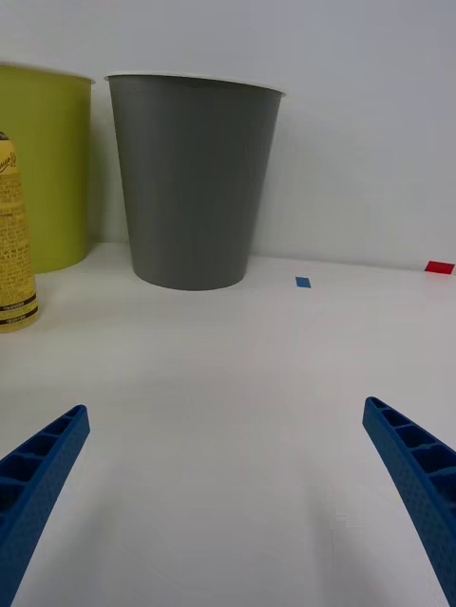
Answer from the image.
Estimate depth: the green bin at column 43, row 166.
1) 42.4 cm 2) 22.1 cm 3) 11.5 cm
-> 1
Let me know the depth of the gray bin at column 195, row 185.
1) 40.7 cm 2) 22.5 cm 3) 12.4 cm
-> 1
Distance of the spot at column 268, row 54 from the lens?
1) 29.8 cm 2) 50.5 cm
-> 2
